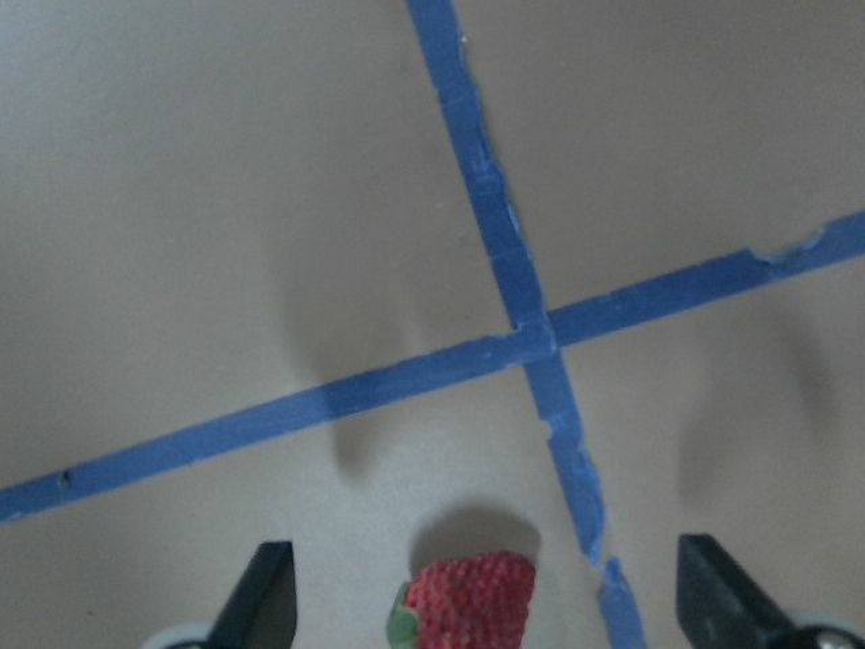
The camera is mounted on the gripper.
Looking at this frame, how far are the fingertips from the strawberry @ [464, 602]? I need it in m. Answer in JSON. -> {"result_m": 0.015}
